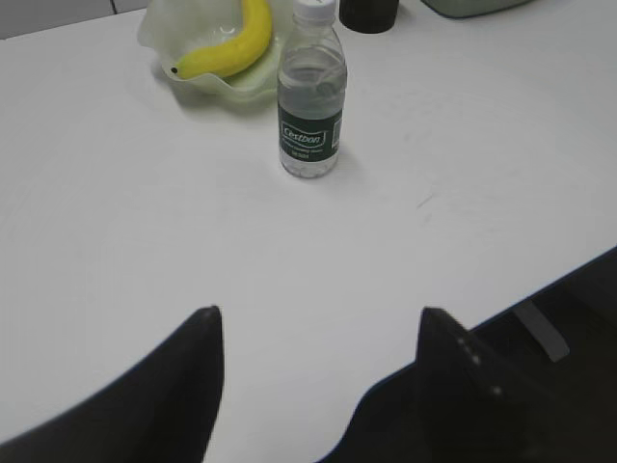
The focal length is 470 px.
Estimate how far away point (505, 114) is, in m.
0.543
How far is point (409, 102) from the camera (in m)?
0.549
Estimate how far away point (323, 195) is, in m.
0.459
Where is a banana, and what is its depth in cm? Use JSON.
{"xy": [228, 58], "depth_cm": 52.9}
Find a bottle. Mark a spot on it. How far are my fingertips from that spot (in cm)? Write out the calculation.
Where the fingertips would meet: pixel (318, 356), depth ≈ 12.0 cm
Bottle: pixel (311, 68), depth ≈ 38.1 cm
Forward = object depth - fingertip depth = 38.1 - 12.0 = 26.1 cm
Right of the fingertips ≈ 0.1 cm
Down from the fingertips ≈ -15.4 cm
Straight-line distance = sqrt(forward^2 + right^2 + down^2) = sqrt(26.1^2 + 0.1^2 + (-15.4)^2) = 30.3 cm
